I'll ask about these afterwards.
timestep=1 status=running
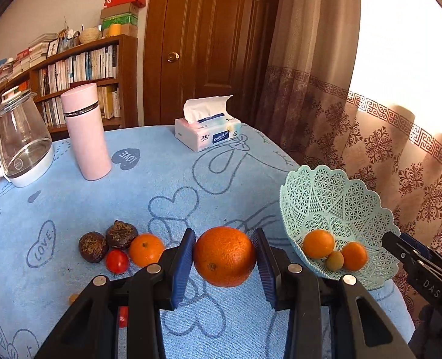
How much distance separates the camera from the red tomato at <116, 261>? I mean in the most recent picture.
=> The camera is 160 mm from the red tomato at <116, 261>.
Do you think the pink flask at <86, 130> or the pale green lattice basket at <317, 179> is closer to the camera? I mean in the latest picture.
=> Pretty sure it's the pink flask.
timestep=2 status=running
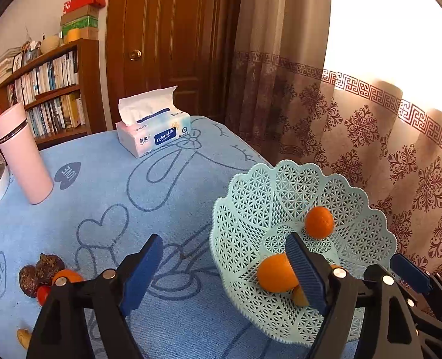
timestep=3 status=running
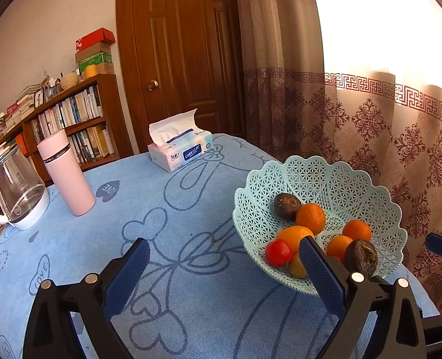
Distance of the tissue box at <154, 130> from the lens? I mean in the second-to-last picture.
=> Roughly 302 mm.
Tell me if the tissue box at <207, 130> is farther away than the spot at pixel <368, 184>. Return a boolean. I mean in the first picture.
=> False
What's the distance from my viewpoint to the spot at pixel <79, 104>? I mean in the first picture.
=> About 197 mm from the camera.
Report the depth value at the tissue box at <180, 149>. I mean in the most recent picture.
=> Maybe 375 mm.
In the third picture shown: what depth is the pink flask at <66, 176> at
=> The camera is 247 mm from the pink flask at <66, 176>.
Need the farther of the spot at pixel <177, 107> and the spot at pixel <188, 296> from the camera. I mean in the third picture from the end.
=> The spot at pixel <177, 107> is further away.
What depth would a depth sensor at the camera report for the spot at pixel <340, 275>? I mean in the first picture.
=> The camera is 177 mm from the spot at pixel <340, 275>.
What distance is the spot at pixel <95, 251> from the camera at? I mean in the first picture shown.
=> 164 mm from the camera.
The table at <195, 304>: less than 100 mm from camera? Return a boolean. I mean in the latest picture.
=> False
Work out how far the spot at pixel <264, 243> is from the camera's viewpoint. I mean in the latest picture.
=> It's roughly 195 mm from the lens.
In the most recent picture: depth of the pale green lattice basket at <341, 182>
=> The camera is 241 mm from the pale green lattice basket at <341, 182>.
